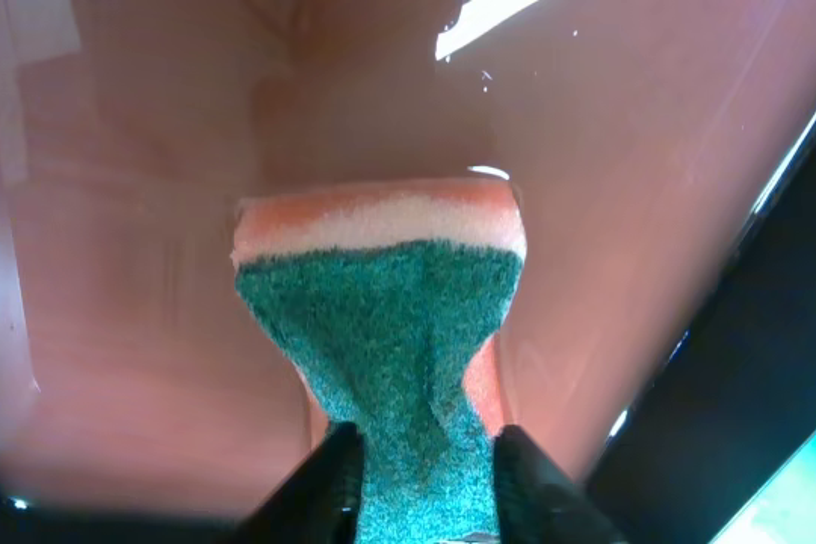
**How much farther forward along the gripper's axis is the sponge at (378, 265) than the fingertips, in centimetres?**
Roughly 0.7 centimetres.

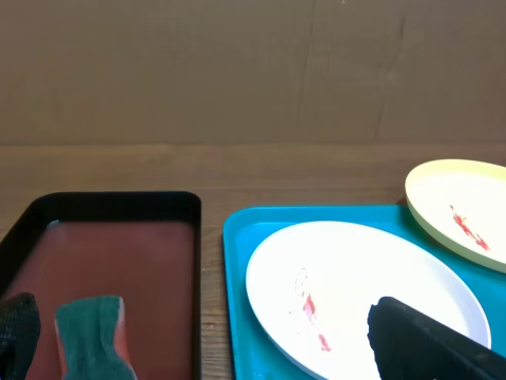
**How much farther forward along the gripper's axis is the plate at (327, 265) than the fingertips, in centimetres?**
Roughly 19.4 centimetres.

